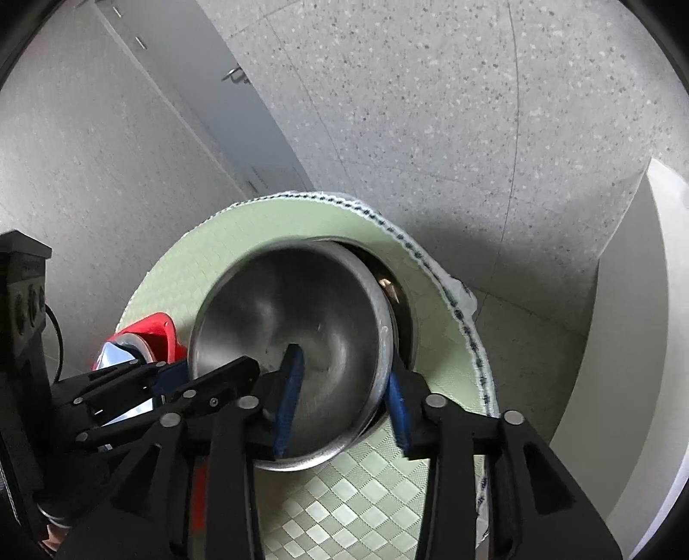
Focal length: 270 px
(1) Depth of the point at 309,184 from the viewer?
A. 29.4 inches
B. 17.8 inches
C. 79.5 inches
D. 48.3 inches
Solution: D.
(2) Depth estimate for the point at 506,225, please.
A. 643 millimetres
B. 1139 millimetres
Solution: A.
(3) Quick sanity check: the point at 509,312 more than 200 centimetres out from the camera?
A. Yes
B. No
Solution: B.
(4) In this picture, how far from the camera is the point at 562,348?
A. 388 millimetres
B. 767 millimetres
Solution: B.
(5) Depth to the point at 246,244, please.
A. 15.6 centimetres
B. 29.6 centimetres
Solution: B.
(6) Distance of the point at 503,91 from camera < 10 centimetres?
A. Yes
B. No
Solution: B.
